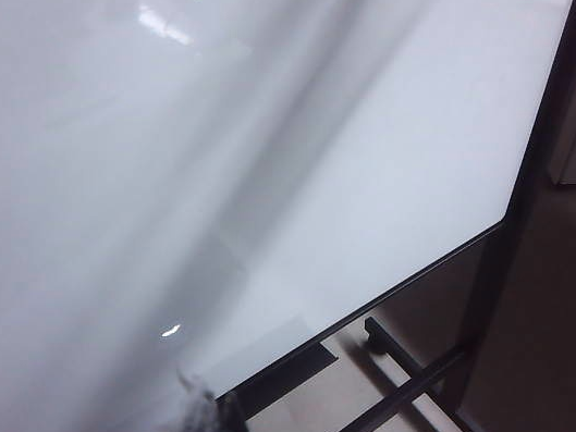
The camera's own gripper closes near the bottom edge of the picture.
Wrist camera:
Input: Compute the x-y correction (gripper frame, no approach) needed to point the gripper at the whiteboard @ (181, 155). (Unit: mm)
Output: Shift 49 millimeters left and 48 millimeters down.
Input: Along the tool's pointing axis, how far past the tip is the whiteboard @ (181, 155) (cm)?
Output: 24.5 centimeters forward.
